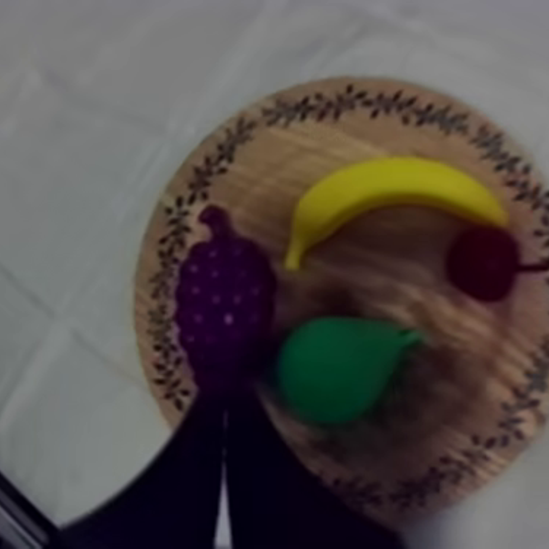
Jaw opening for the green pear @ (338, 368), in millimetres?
66 mm

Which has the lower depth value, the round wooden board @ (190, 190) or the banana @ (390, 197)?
The banana

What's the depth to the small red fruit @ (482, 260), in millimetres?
311 mm

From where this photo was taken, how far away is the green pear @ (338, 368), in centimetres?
31.6 cm

